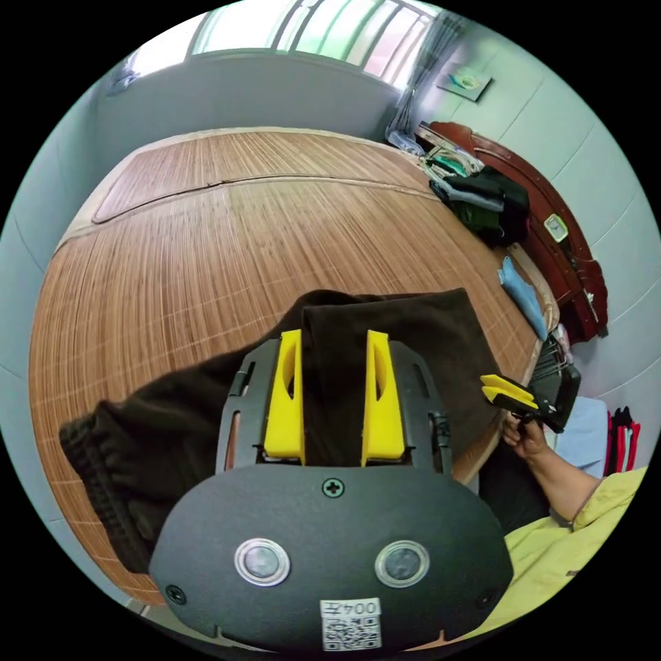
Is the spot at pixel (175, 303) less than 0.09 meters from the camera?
No.

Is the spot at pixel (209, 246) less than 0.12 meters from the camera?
No.

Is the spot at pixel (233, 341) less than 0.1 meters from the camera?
No.

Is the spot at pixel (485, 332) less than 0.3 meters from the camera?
No.

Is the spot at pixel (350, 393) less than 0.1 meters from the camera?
No.

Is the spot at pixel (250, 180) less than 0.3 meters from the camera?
No.

